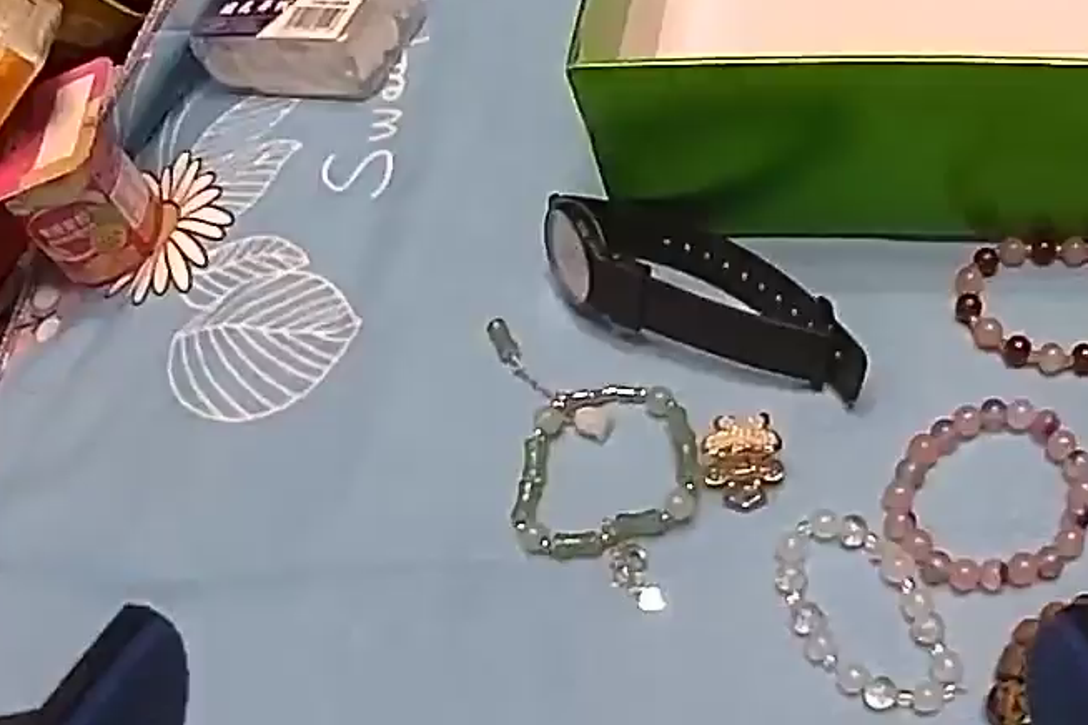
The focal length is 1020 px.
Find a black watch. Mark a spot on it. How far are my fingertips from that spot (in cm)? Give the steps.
Where the fingertips would meet: at (599, 585), depth ~ 13.1 cm
Black watch: at (782, 326), depth ~ 27.4 cm
Ahead = object depth - fingertip depth = 27.4 - 13.1 = 14.3 cm
Right of the fingertips ~ 4.9 cm
Down from the fingertips ~ -3.3 cm
Total distance = sqrt(ahead**2 + right**2 + down**2) = sqrt(14.3**2 + 4.9**2 + (-3.3)**2) = 15.5 cm
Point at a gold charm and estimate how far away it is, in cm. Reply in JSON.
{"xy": [746, 454], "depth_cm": 26.5}
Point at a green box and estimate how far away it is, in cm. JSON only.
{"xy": [949, 138], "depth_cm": 26.8}
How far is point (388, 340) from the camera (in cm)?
32.6
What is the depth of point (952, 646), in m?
0.234
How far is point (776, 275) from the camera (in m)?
0.290
